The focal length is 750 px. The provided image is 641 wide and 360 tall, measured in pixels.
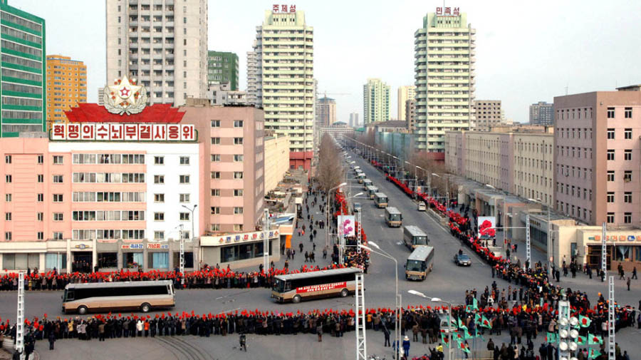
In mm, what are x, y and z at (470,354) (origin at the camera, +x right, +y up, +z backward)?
(7529, -8763, -37562)

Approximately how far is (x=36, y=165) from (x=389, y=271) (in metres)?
30.8

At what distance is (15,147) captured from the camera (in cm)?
6228

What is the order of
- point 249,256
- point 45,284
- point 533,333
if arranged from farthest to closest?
point 249,256 → point 45,284 → point 533,333

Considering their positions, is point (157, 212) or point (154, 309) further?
point (157, 212)

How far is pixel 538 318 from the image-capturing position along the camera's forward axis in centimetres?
4197

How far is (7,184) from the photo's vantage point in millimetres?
62250

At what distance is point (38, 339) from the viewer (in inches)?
1622

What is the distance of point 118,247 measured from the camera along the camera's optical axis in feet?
203

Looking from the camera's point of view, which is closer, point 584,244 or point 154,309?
point 154,309

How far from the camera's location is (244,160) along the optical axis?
221ft

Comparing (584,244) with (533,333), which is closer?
(533,333)

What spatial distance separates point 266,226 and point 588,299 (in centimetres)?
2462

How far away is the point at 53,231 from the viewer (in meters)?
62.6

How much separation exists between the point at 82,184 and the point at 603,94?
46.8 meters

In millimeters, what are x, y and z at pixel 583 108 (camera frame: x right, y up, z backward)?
(25091, 6790, -71312)

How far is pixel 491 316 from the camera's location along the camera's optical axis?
43.3 m

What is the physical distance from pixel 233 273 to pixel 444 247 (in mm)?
26679

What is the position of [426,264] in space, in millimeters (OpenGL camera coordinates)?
(8323, -6570, -58469)

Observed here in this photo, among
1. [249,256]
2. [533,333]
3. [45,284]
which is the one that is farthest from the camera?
[249,256]

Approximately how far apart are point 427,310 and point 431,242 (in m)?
35.3

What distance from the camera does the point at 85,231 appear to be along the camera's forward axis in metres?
62.6

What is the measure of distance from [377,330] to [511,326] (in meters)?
7.64
